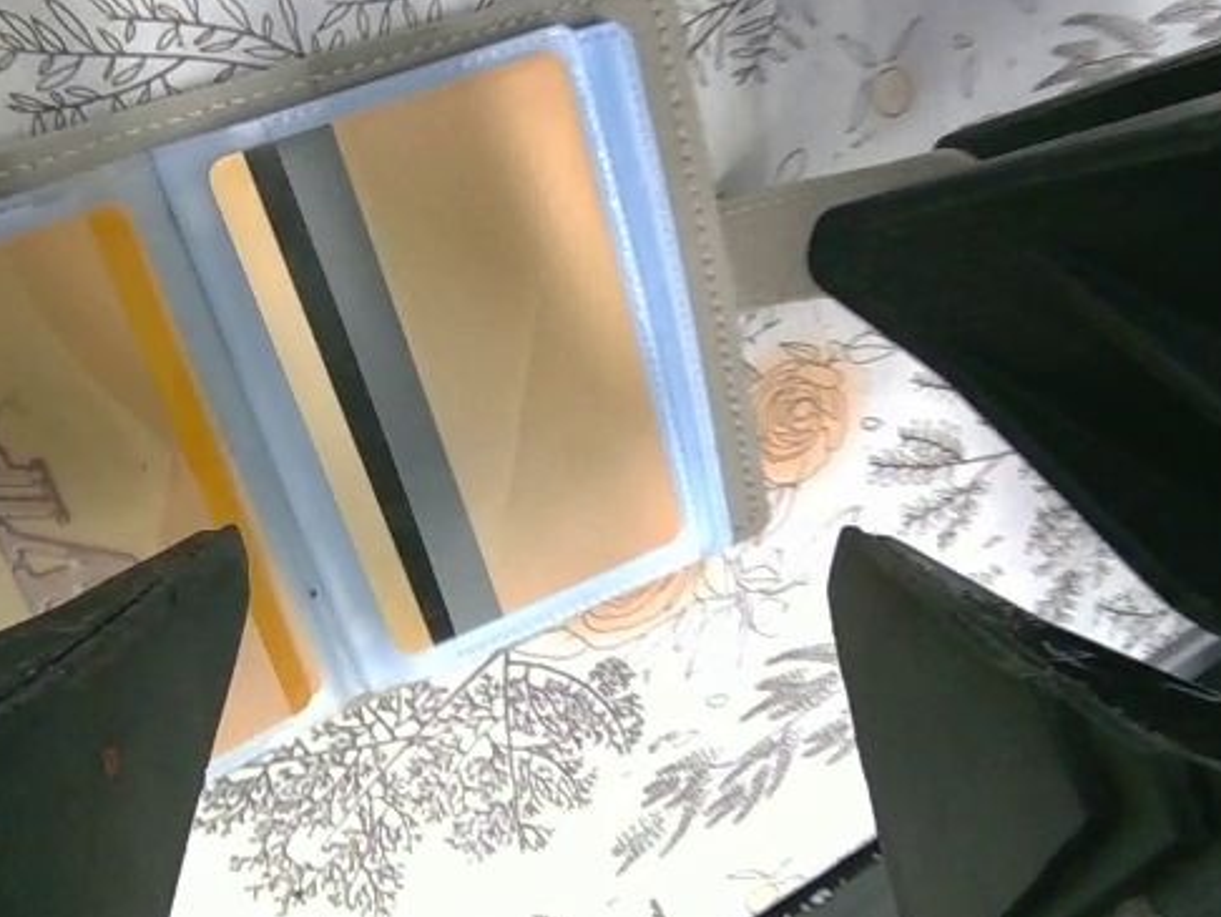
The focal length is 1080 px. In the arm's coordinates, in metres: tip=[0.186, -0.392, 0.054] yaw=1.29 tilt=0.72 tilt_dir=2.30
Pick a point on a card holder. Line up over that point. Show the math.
Card holder: pixel (315, 310)
Where the gripper would land: (468, 493)
Gap right in the picture ≈ -0.023 m
Gap up in the picture ≈ 0.032 m
Picture right, in the arm's axes = (cos(yaw), sin(yaw)) = (cos(1.29), sin(1.29)) = (0.277, 0.961)
Picture up, in the arm's axes = (-sin(yaw), cos(yaw)) = (-0.961, 0.277)
Move = gap right × picture right + gap up × picture up = -0.023 × (0.277, 0.961) + 0.032 × (-0.961, 0.277) = (-0.037, -0.013) m
New position = tip + move = (0.186, -0.392) + (-0.037, -0.013) = (0.149, -0.405) m
Distance to move = √((-0.037)² + (-0.013)²) = 0.039 m
Lined up to begin with (within 0.02 m)? 0.039 ≥ 0.02, so no
